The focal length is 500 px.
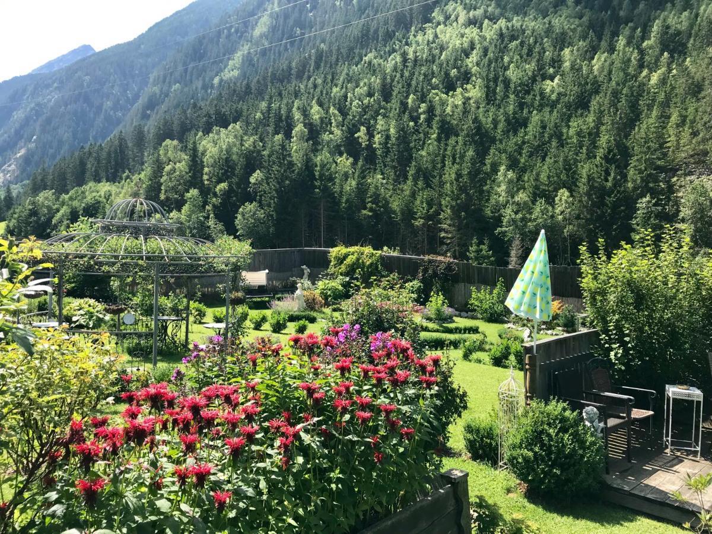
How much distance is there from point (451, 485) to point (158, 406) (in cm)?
224

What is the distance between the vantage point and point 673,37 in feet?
182

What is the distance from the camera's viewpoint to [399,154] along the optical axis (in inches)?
2339

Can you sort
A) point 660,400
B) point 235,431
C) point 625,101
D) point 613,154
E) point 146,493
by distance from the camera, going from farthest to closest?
1. point 625,101
2. point 613,154
3. point 660,400
4. point 235,431
5. point 146,493

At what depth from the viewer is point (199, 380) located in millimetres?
3961

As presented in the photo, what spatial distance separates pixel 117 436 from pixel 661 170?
40.3 m

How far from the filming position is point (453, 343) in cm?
1374

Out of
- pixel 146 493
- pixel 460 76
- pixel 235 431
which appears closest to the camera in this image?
pixel 146 493

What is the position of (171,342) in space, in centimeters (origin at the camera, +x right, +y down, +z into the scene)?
(-440, 180, 1192)

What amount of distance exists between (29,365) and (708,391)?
787 centimetres

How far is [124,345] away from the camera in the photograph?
1113 cm

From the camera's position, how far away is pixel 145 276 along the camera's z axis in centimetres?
1365

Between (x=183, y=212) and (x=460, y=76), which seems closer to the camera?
(x=183, y=212)

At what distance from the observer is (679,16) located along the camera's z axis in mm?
59875

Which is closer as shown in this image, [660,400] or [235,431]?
[235,431]

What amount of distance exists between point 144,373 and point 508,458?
12.7 ft

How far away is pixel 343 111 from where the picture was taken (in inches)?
2822

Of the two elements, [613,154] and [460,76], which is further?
[460,76]

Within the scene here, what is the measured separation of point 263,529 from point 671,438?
18.9ft

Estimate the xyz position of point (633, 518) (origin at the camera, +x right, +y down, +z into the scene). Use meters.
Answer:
(2.56, 2.32, 4.62)

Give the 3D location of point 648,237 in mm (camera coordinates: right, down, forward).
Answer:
(4246, -426, 7254)

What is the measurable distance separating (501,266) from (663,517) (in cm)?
3327

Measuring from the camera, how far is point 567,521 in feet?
14.8
